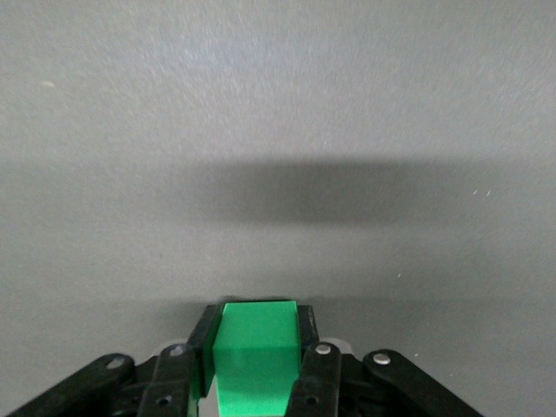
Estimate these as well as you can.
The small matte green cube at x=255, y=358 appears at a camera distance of 13.0 cm.
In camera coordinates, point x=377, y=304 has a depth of 16.6 cm.
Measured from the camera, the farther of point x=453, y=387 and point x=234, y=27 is point x=453, y=387.
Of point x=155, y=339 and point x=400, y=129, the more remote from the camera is point x=155, y=339.
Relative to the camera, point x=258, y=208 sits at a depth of 15.5 cm.
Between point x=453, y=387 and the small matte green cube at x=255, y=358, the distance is 11.6 cm.
